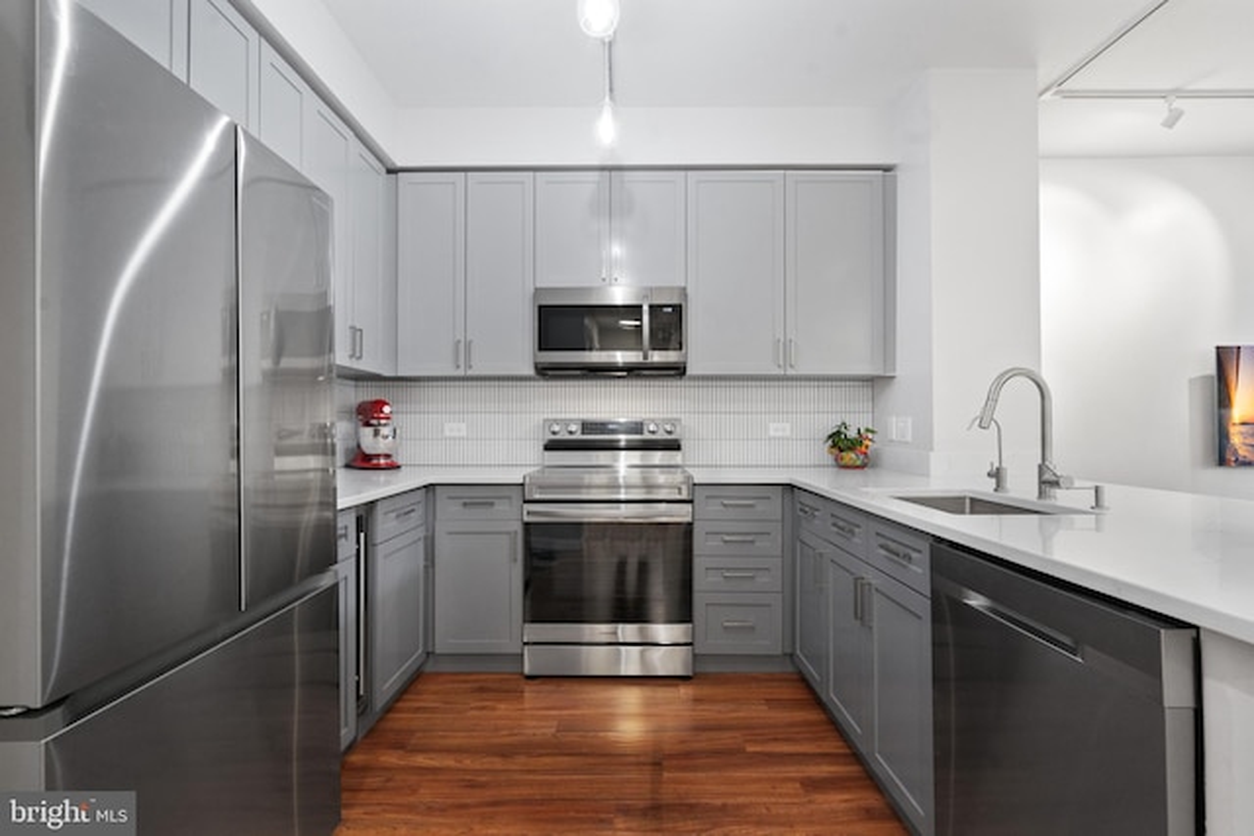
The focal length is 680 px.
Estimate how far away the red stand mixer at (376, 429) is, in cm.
341.0
